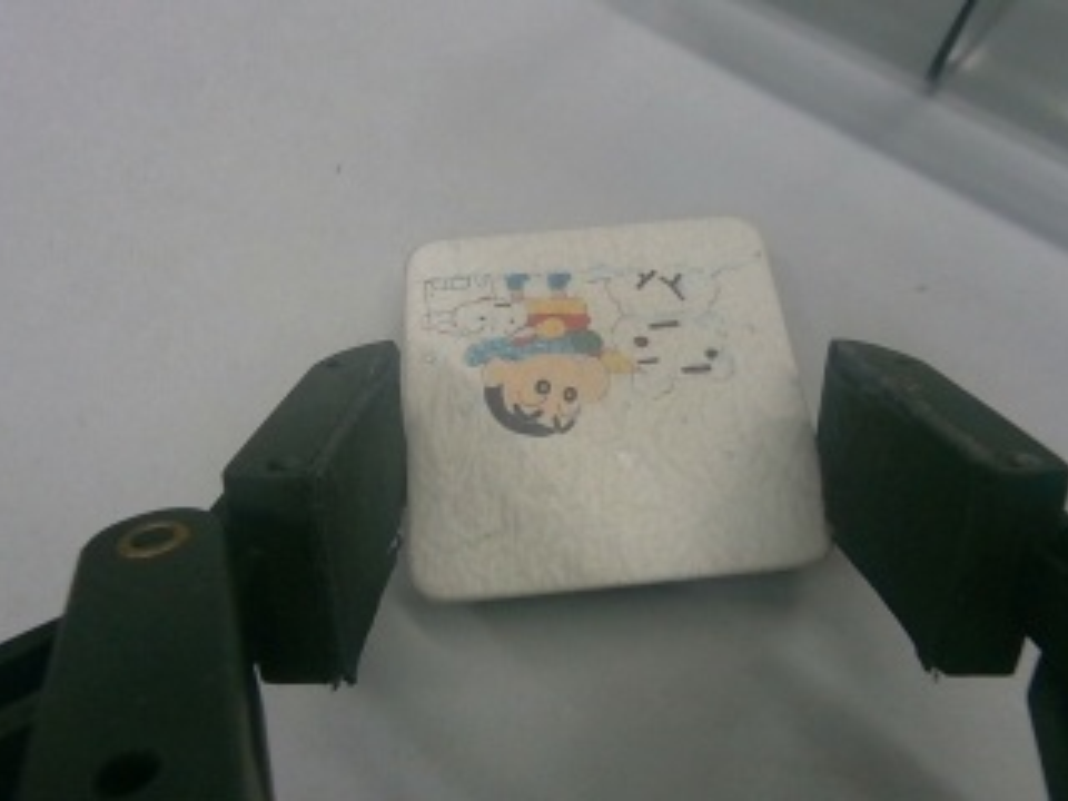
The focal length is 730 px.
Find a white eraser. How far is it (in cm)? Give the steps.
Pixel: (605, 422)
Edge pixels: (591, 232), (620, 585)
Apparent size = sqrt((620 - 591)**2 + (585 - 232)**2) = 354 px
Real size ~ 4.8 cm
Depth = focal length * real size / apparent size = 730 * 4.8 / 354 = 9.9 cm
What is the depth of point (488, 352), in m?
0.096
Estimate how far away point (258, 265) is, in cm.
12.3
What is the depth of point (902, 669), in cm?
9.8
